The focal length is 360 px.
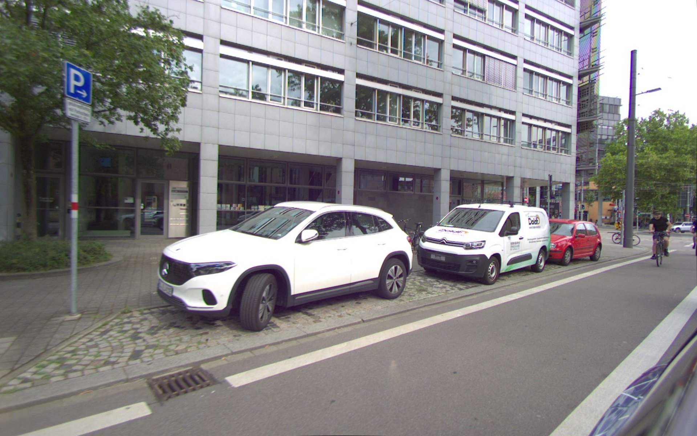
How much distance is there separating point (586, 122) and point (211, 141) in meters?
25.9

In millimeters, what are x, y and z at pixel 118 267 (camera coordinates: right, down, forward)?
(-5100, 1172, 8168)

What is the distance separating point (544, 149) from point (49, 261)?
987 inches

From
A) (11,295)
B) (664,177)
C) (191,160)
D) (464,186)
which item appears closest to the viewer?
(11,295)

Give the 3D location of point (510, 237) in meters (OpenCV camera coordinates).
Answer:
(3.97, 0.54, 8.56)

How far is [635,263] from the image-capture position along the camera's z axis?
39.4 ft

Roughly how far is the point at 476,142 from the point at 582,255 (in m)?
9.59

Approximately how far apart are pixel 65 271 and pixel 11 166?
8.96 meters

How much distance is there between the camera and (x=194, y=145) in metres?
14.3

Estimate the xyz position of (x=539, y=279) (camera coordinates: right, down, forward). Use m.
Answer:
(4.72, 1.54, 8.69)

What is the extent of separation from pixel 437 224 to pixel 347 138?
27.1 feet

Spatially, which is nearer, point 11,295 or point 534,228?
point 11,295

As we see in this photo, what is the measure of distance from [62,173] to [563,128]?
27.9 metres

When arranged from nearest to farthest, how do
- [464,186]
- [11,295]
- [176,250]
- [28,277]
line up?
[176,250] → [11,295] → [28,277] → [464,186]

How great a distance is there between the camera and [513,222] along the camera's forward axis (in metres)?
9.28

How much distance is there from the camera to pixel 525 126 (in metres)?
23.3

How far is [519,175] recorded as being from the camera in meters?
22.0

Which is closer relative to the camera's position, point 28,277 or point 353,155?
point 28,277

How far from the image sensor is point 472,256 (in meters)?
7.78

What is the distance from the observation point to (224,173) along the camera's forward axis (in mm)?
26246

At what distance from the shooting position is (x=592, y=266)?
11.1 meters

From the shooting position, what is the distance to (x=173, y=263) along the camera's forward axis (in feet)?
14.7

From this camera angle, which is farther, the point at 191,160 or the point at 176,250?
the point at 191,160
